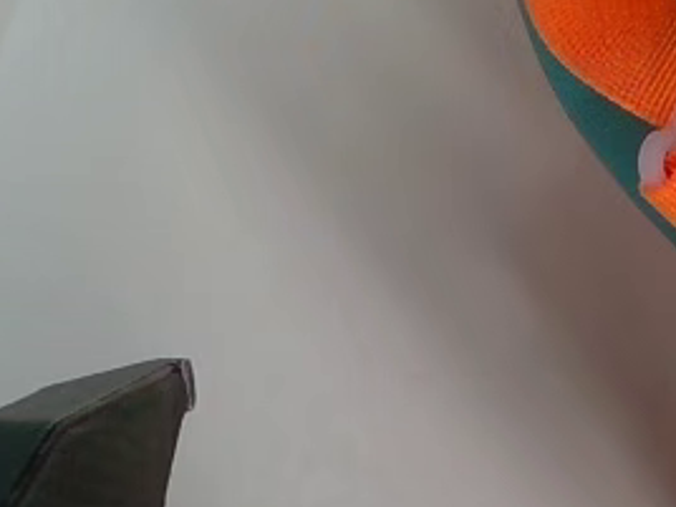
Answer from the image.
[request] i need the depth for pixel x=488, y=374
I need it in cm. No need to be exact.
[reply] Approx. 19 centimeters
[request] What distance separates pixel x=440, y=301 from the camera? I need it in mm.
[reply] Approx. 207 millimeters
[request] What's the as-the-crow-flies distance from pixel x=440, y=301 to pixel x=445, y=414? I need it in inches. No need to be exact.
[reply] Approx. 1 inch
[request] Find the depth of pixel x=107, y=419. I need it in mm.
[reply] Approx. 84 millimeters
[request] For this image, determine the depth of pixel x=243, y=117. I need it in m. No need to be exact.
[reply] Approx. 0.25 meters
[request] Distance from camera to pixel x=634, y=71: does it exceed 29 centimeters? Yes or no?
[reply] No
